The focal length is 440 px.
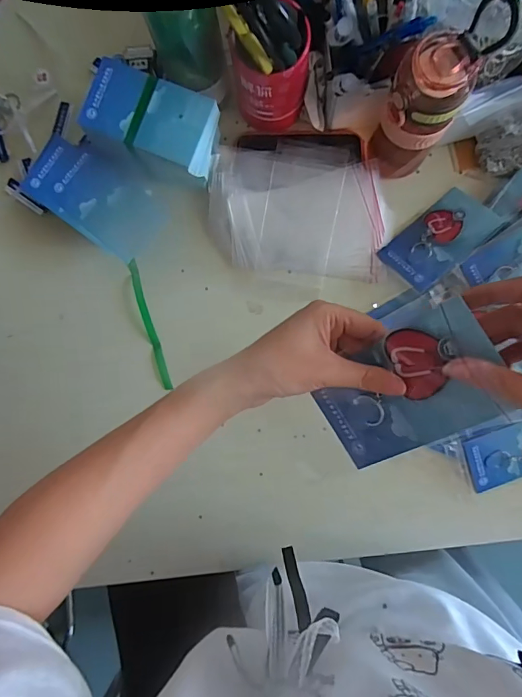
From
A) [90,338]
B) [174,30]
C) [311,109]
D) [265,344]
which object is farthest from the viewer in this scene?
[90,338]

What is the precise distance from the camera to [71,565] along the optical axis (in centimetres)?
28.6

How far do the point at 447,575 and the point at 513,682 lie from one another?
1.003 feet

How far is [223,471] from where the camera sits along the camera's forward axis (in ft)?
1.942

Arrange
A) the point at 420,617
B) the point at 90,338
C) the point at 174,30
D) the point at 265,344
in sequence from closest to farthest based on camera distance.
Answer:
the point at 265,344, the point at 420,617, the point at 174,30, the point at 90,338

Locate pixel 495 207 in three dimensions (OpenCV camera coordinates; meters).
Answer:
(0.294, -0.176, 0.556)

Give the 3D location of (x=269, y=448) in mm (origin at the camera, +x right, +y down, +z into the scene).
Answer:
(11, 133, 590)

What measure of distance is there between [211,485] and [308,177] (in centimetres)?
42.1

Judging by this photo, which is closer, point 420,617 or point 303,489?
point 420,617

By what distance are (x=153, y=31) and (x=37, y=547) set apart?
49.2 centimetres

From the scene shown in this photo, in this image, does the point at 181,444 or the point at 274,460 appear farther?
the point at 274,460

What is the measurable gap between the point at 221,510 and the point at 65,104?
23.13 inches

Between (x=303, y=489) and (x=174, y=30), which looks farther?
(x=303, y=489)

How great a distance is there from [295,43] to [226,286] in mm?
281

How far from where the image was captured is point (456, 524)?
580mm

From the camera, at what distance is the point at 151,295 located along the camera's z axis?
0.591 metres

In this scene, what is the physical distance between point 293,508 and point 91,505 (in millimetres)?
356

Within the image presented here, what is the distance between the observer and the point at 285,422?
23.16 inches

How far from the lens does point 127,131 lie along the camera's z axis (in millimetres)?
494

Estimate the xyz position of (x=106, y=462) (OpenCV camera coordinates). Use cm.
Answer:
(-10.2, 7.5, 29.1)

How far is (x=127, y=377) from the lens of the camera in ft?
2.176

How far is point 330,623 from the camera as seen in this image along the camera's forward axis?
26.0 centimetres

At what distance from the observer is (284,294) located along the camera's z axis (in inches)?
23.15
